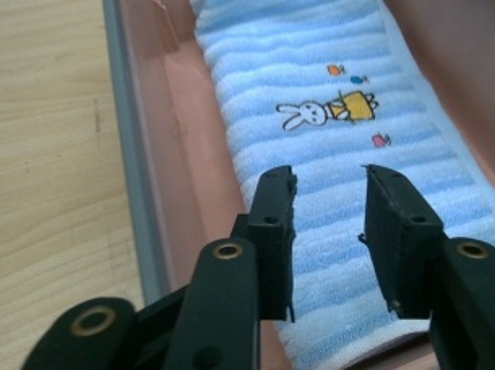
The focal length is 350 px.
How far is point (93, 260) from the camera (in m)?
0.184
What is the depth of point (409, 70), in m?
0.230
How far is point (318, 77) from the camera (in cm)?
22.1
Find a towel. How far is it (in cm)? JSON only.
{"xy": [330, 109], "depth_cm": 20.9}
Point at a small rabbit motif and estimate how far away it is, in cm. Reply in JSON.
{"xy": [352, 107], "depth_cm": 21.2}
